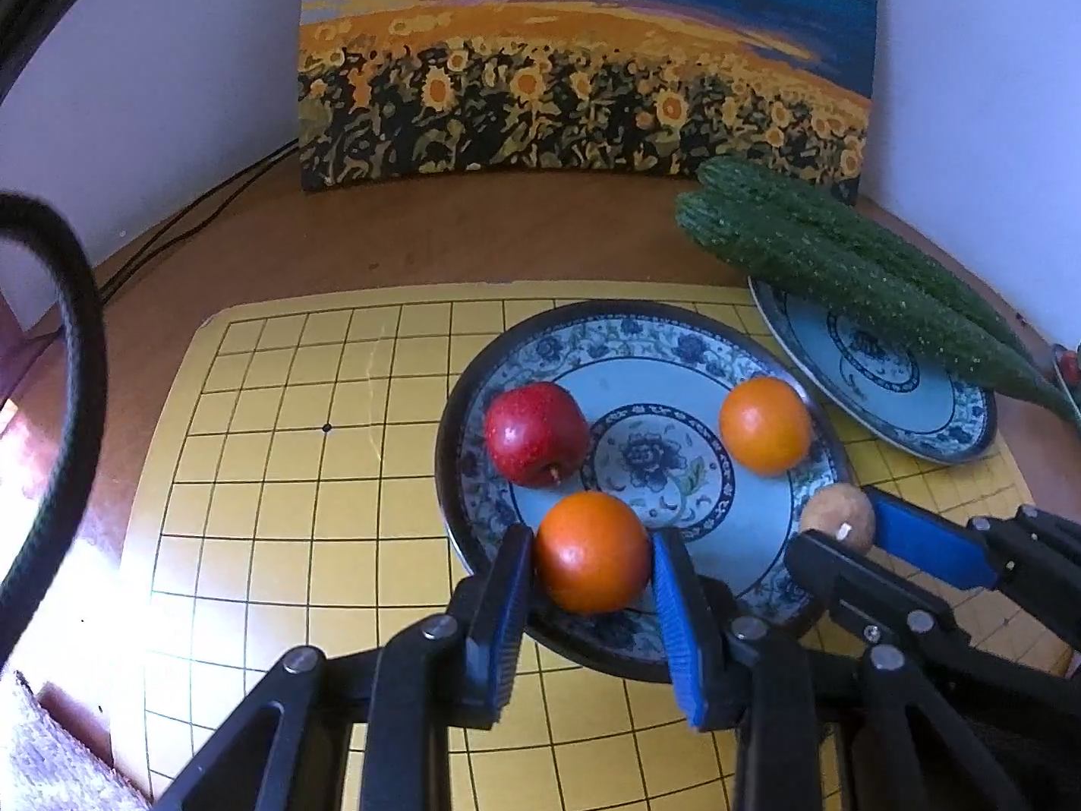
between the blue patterned plate @ (651, 371) and the sunflower painting which is further from camera
Return JSON.
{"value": "sunflower painting"}

How far does the orange @ (592, 546) lie from the point of view of this shot (centimeters)? No need to be exact. Return JSON.
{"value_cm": 11}

How far is the orange @ (592, 546) to the red apple @ (537, 433) (centimeters)? No need to be exact. Return JSON.
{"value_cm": 4}

Could a parallel gripper set to 1.3 centimetres close around the red apple @ (537, 433)? Return JSON.
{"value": false}

